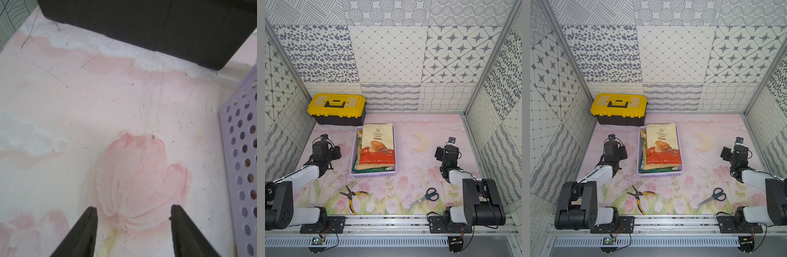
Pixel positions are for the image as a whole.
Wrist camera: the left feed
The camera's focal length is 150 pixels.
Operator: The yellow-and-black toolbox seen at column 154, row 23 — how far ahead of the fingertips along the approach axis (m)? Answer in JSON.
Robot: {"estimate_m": 0.204}
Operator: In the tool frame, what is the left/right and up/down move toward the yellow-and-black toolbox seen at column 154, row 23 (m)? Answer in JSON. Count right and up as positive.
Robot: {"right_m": 0.031, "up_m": 0.120}
